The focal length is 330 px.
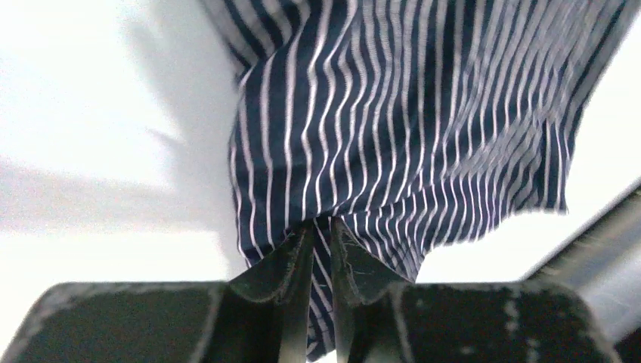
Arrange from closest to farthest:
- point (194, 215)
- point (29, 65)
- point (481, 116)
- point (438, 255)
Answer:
point (29, 65) → point (194, 215) → point (481, 116) → point (438, 255)

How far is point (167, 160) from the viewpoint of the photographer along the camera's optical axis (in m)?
0.113

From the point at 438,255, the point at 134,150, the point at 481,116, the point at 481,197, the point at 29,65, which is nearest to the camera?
the point at 29,65

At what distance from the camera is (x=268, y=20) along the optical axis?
0.103 metres

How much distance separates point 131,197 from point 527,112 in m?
0.193

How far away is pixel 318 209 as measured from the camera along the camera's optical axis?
0.150 m

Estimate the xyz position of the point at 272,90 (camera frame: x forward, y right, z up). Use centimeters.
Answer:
(11.3, -1.8, 3.2)

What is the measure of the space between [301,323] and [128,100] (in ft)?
0.298

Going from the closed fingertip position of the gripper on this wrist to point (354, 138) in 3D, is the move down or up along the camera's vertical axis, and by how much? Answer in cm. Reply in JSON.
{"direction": "up", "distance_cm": 3.8}

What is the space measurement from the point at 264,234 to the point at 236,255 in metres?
0.019

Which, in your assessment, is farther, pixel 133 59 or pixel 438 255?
pixel 438 255

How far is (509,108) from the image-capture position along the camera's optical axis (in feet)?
0.548

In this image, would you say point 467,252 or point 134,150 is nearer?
point 134,150

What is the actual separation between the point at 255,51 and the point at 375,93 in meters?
0.051

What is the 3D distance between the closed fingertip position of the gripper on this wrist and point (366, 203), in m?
0.027

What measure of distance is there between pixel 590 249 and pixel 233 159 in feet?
1.217

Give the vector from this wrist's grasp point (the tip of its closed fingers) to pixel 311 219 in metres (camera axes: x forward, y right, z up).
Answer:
(0.001, -0.003, 0.002)

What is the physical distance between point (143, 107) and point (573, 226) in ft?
1.100

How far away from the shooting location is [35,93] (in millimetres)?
88

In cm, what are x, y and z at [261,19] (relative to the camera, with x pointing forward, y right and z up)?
(10.2, -1.9, 5.1)

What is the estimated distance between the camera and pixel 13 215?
0.104m

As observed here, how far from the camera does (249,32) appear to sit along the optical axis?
10.2 centimetres

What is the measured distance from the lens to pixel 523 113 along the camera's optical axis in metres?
0.173

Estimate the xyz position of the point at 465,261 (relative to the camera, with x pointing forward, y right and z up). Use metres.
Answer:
(0.242, 0.106, -0.059)

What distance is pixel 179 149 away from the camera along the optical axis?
0.112 m

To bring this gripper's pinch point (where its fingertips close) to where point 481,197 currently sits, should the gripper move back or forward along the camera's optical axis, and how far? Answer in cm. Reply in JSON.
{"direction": "forward", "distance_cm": 5.1}

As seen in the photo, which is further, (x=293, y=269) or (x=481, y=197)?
(x=481, y=197)
